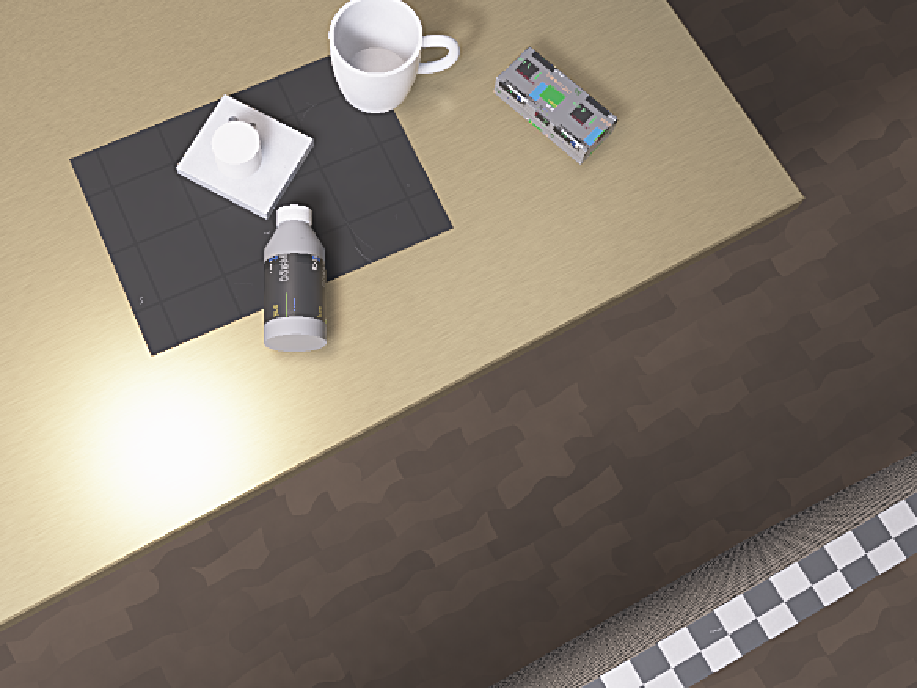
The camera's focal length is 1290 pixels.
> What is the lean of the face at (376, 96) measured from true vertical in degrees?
about 5 degrees
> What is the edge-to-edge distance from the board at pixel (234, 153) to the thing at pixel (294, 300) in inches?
about 0.5 inches
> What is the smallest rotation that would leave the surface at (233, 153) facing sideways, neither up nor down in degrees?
about 90 degrees
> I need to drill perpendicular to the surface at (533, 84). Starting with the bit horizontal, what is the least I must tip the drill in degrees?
about 90 degrees
